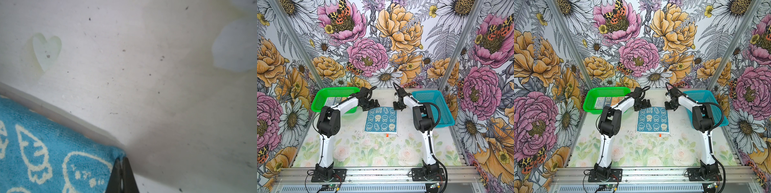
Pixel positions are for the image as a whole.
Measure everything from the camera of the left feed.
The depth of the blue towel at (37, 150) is 10.0 cm.
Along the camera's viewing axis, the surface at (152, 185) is 9.2 cm out.
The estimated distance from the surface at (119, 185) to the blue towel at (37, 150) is 9.3 cm.
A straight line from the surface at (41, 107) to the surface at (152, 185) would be 12.8 cm long.
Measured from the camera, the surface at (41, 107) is 10.6 cm away.
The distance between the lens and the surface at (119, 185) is 6.3 cm.
